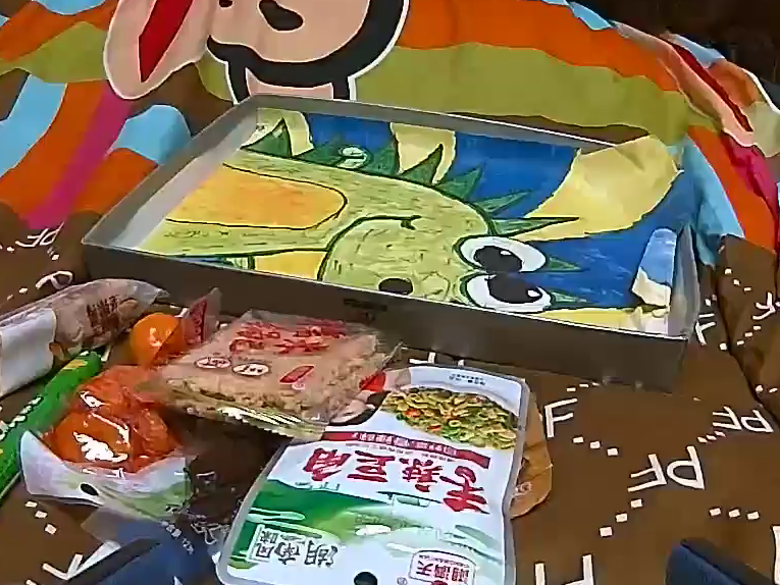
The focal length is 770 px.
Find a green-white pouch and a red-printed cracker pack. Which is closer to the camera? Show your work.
Green-white pouch: at (392, 515), depth ≈ 26.2 cm
Red-printed cracker pack: at (272, 361), depth ≈ 32.8 cm
Depths: 26.2 < 32.8
Closer: green-white pouch
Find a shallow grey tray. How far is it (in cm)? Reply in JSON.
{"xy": [411, 210], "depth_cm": 53.3}
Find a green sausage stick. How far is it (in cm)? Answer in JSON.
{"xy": [12, 465], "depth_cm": 28.1}
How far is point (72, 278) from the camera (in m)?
0.43
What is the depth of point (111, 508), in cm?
27.1
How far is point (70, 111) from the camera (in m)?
0.58
